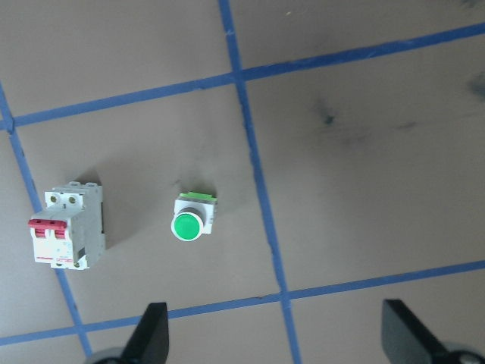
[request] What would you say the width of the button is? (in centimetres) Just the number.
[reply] 2.7
